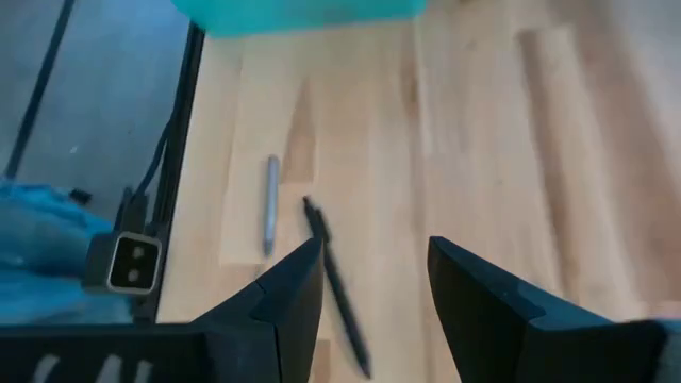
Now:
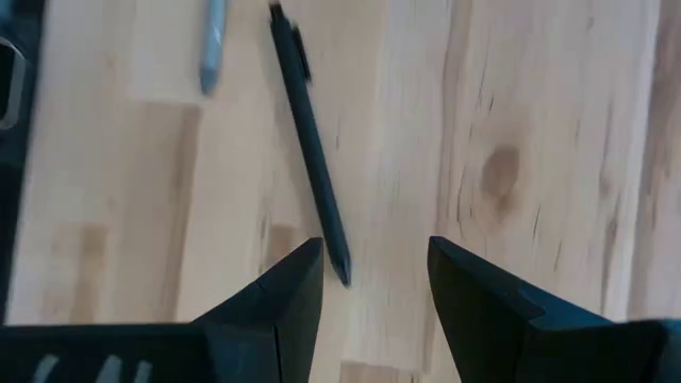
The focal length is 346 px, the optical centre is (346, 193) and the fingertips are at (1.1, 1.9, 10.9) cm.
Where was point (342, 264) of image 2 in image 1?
[365, 361]
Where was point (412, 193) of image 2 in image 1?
[404, 296]
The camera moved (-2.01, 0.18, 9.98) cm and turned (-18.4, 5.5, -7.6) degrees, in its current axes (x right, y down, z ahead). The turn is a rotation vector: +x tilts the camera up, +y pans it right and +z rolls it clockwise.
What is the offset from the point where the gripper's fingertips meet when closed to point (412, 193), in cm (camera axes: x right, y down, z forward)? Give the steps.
Same point in image 1: (404, 296)
Lens distortion: small
With the camera's turn undone = (404, 296) rotated by (18.4, -5.5, 7.6) degrees = (362, 186)
Shift in x = 362 - 412 = -50 px
Pixels from centre = 362 - 346 = 16 px
Depth = (focal length * move right - pixels from centre * move ahead) / shift = (346 * (-2.01) - 16 * 9.98) / (-50) = (-695.46 - 159.68) / (-50) = -855.14 / (-50) = 17.1 cm
Right of the camera = (x - centre x) * depth / focal length = (412 - 346) * 17.1 / 346 = 3.3 cm
Down from the camera = (y - centre y) * depth / focal length = (193 - 193) * 17.1 / 346 = 0.0 cm
Offset = (right, down, depth) - fingertips = (3.3, 0.0, 17.1) - (1.1, 1.9, 10.9) = (2.2, -1.9, 6.2) cm
Between the fingers? no
